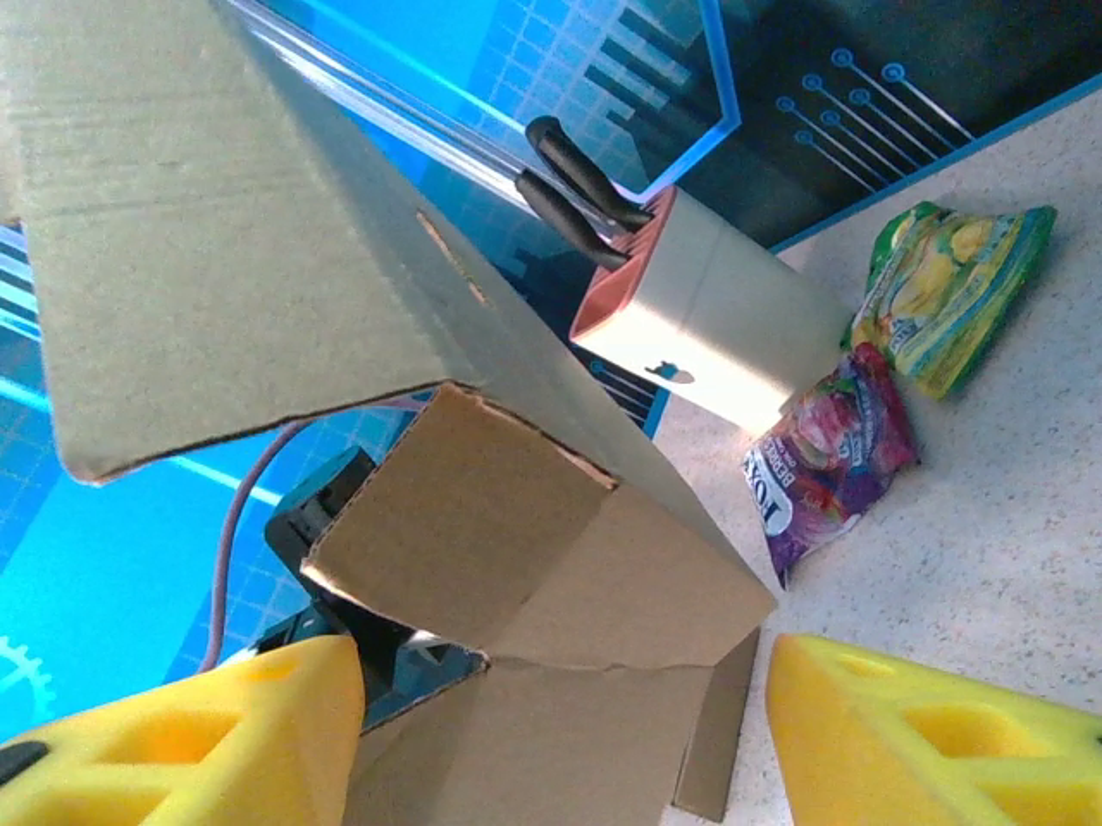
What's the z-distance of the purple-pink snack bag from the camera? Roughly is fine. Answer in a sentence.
The depth is 49 centimetres.
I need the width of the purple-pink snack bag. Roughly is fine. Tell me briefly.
Just about 9 centimetres.
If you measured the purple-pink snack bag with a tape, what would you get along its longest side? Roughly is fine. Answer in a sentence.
It comes to about 14 centimetres.
